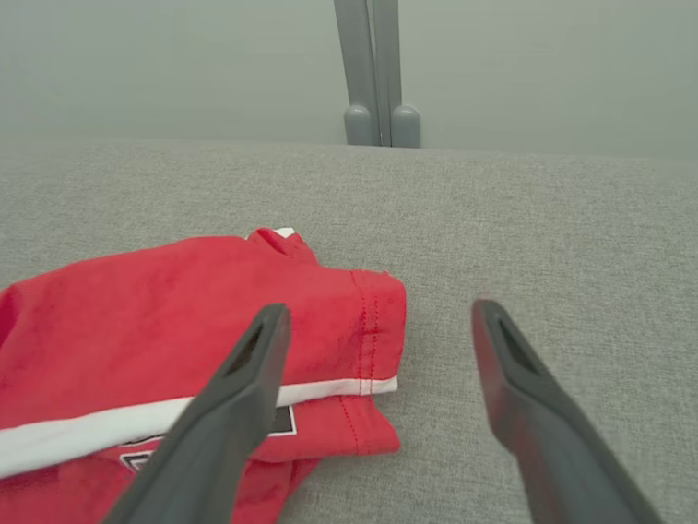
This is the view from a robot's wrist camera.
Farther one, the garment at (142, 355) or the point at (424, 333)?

the point at (424, 333)

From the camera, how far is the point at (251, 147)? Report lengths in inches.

15.7 inches

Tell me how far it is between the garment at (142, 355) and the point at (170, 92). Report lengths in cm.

64.2 centimetres

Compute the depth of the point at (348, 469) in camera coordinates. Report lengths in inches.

7.6 inches

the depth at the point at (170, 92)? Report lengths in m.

0.707 metres

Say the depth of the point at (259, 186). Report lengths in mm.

341 millimetres

